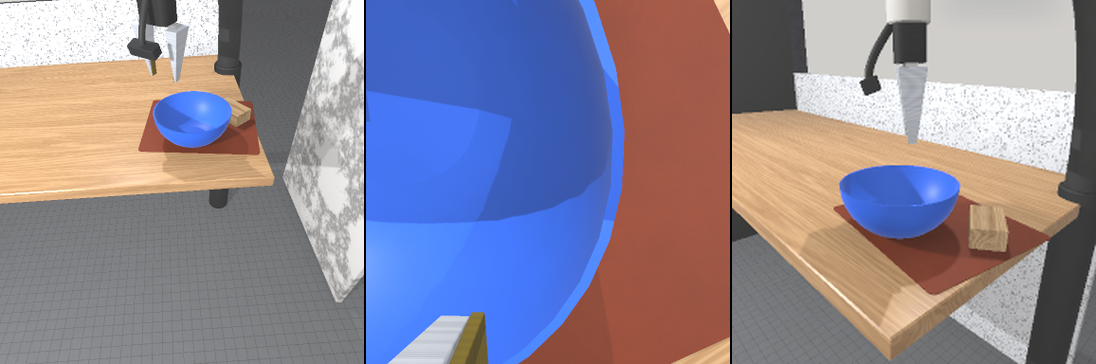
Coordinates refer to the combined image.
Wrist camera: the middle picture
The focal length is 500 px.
Query: How far back from the lens is the bowl near (x=437, y=171)?
Result: 21.0 centimeters
Query: How far back from the lens is point (x=583, y=115)?
Result: 15.9 centimeters
Query: How far back from the lens is point (x=498, y=259)?
Result: 19.2 centimeters
Query: How far back from the lens is point (x=727, y=258)?
Result: 21.6 centimeters
Query: How far back from the lens is point (x=459, y=299)?
Result: 19.2 centimeters
Query: How far back from the lens is point (x=553, y=41)?
Result: 16.1 centimeters
Query: Depth estimate for point (x=643, y=143), please.
Result: 20.1 centimeters
